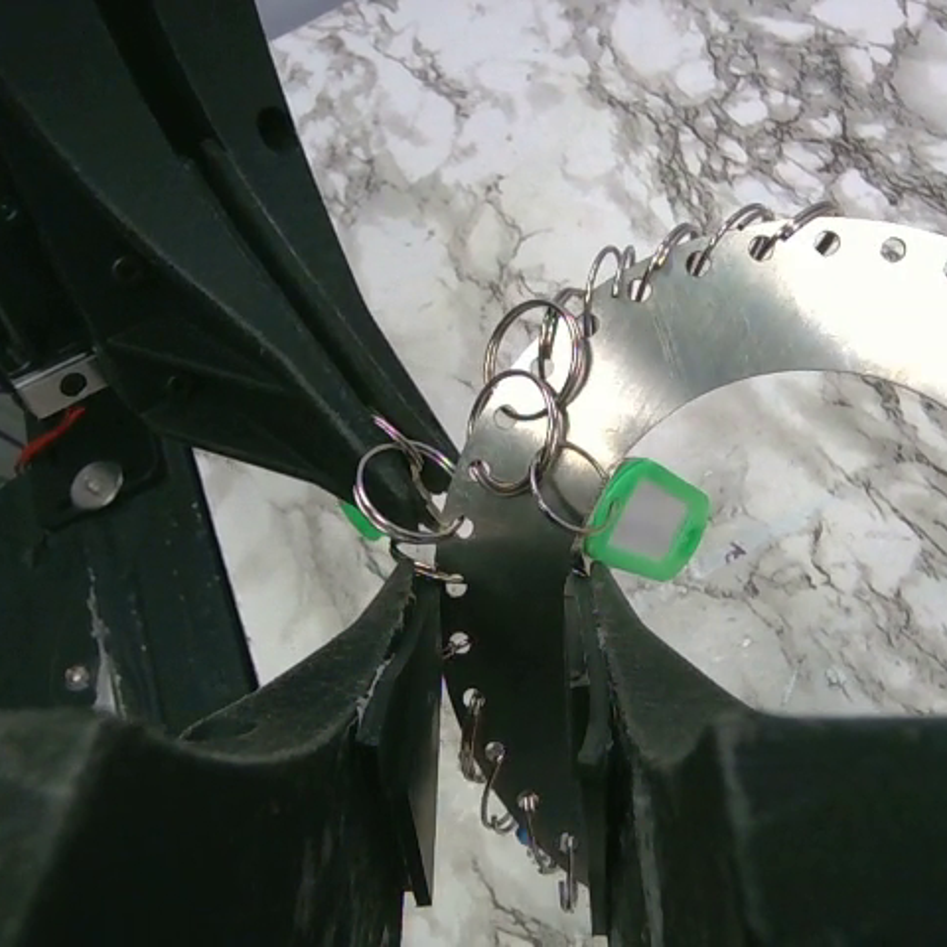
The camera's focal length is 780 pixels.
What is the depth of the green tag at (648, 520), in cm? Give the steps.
Real size ≈ 2.1 cm
Edge pixels: (627, 569), (669, 472)
Apparent size = √((669 − 627)² + (569 − 472)²) = 106 px
Depth = focal length × real size / apparent size = 780 × 2.1 / 106 = 15.5 cm
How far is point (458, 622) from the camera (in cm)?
14.6
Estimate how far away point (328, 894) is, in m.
0.064
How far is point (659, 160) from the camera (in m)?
0.432
